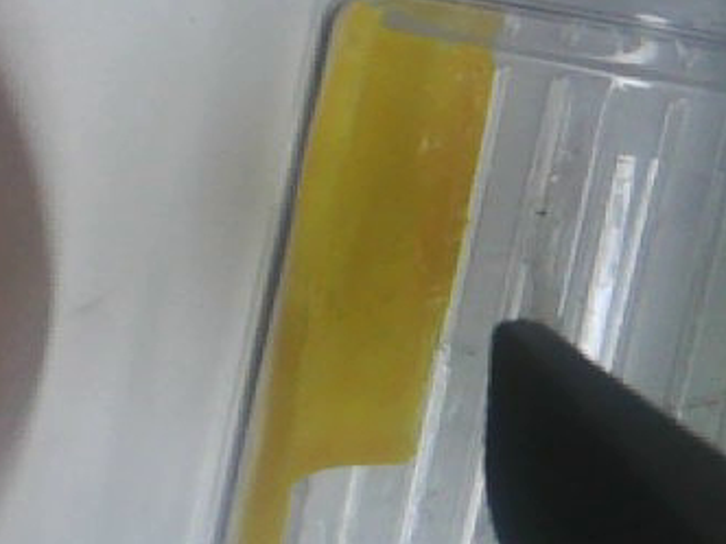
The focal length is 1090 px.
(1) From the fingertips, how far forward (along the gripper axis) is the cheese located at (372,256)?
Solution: About 78 millimetres.
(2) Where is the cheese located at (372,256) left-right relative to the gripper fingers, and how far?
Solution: Estimate: 33 millimetres right.
